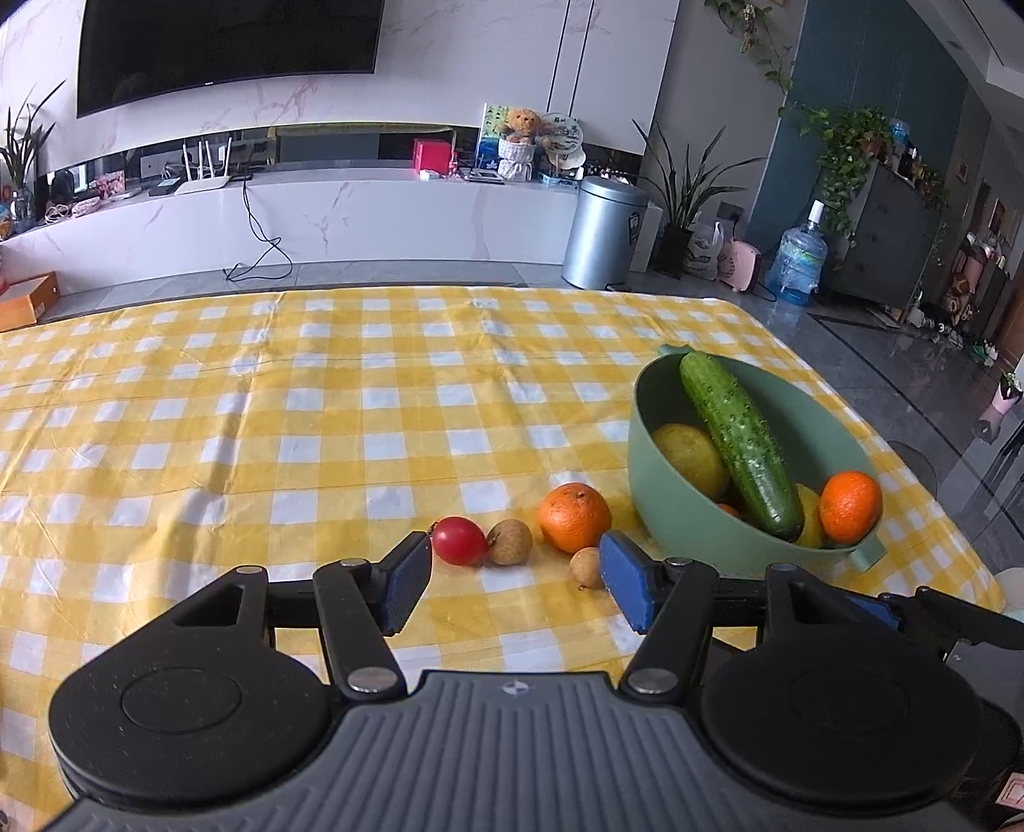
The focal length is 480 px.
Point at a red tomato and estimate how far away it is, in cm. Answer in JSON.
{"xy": [456, 538], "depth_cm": 26.0}
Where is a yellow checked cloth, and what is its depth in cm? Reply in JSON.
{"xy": [179, 443], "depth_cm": 29.7}
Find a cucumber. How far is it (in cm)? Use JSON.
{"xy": [737, 429], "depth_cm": 27.8}
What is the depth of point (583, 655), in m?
0.235
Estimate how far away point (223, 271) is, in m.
1.414
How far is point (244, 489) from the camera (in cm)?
28.0
